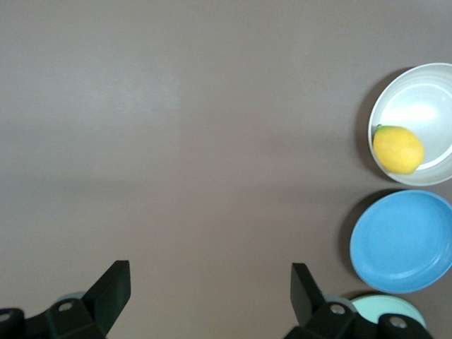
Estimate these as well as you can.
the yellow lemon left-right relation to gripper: Right.
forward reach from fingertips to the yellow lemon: 27 centimetres.
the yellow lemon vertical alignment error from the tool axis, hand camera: 8 centimetres up.
